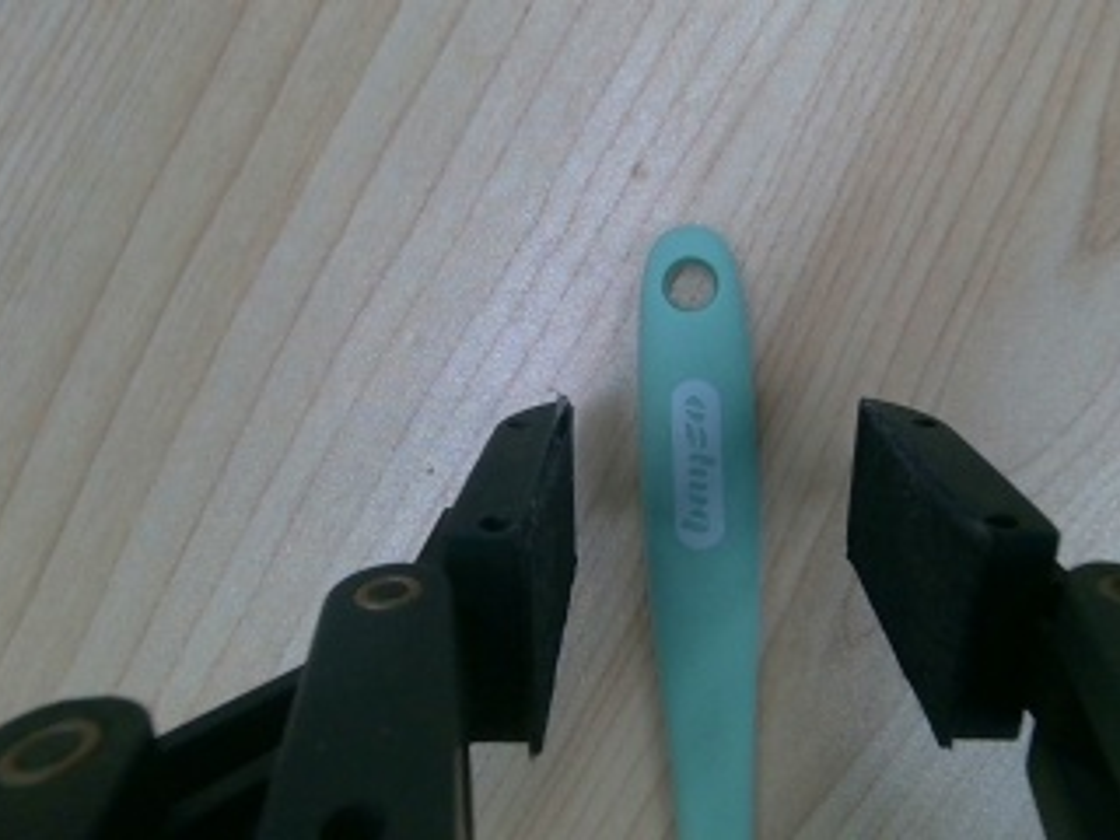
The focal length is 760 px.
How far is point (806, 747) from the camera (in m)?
0.123
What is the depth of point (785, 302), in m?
0.118
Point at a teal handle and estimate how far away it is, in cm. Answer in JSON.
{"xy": [701, 470], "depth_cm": 11.2}
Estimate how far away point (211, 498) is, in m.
0.125
